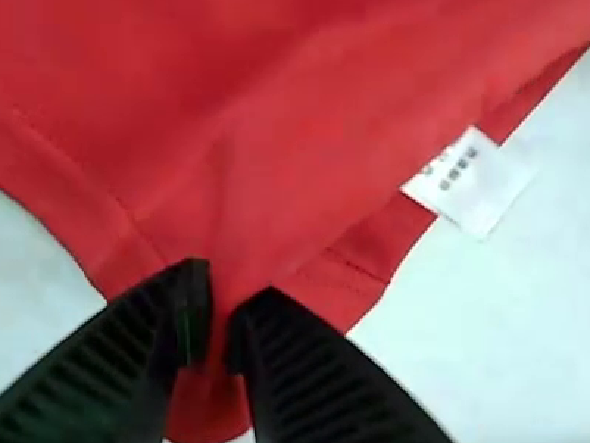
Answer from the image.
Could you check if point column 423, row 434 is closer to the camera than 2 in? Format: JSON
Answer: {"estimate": false}
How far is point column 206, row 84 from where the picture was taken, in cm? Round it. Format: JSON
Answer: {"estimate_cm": 15}
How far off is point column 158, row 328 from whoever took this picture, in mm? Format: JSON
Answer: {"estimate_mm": 112}
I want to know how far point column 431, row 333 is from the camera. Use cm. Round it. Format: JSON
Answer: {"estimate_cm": 20}
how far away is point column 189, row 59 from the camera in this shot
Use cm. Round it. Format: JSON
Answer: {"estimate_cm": 15}
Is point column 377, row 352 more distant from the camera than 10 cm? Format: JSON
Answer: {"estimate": true}
